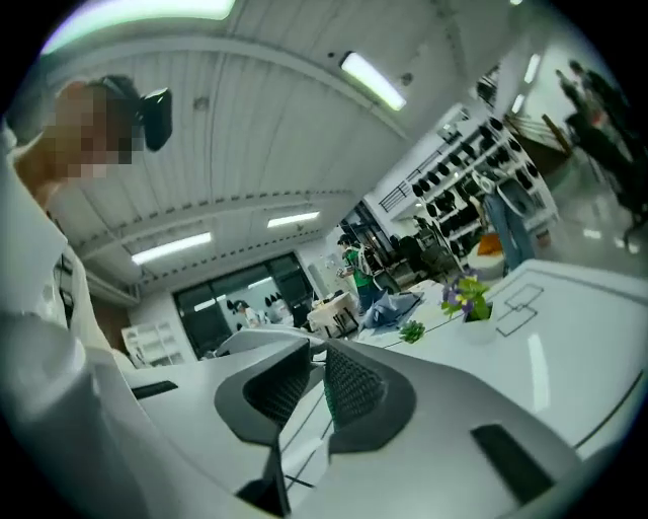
Q1. Can you tell how far the point at x=393, y=133 is from the camera?
A1. 2.12 m

Q2. which one is more distant the point at x=245, y=192 or the point at x=319, y=122
A2. the point at x=245, y=192

Q3. Which one's nearer, the point at x=418, y=262 or the point at x=244, y=286?
A3. the point at x=418, y=262

